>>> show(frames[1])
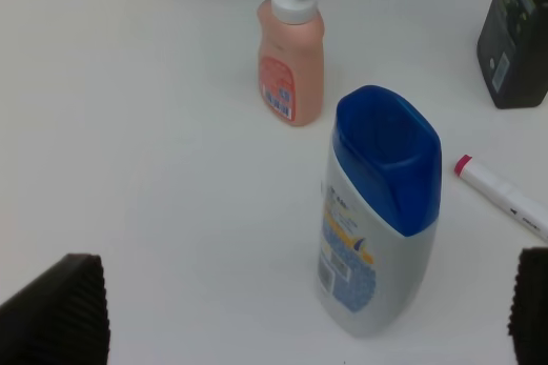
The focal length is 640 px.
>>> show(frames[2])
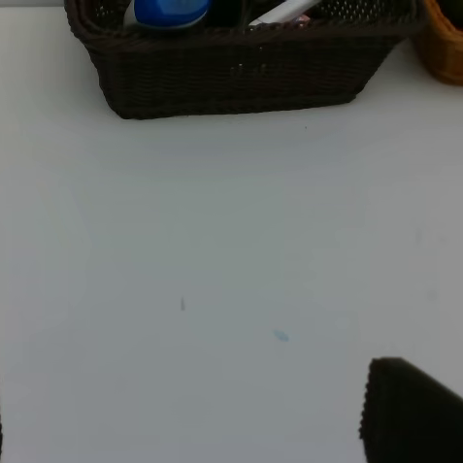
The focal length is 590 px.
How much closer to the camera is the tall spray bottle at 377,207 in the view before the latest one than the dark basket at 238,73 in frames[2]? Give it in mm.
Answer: 235 mm
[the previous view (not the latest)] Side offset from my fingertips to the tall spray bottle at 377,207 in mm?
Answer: Right by 32 mm
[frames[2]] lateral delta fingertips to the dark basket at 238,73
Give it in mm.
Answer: Right by 60 mm
